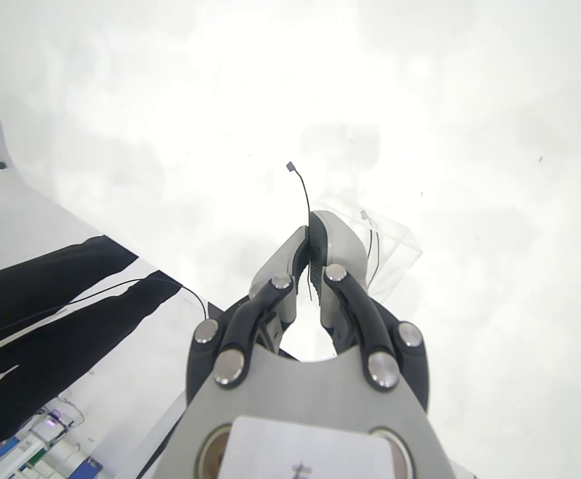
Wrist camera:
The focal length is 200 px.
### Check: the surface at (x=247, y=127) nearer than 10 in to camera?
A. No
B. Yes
B. Yes

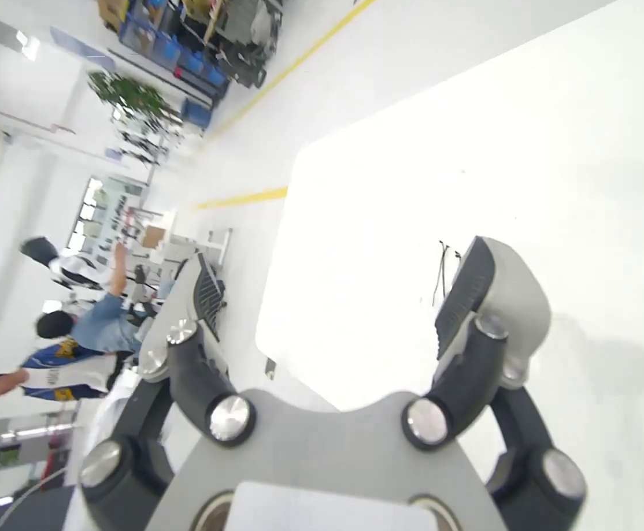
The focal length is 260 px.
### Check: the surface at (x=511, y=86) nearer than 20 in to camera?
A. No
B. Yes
B. Yes

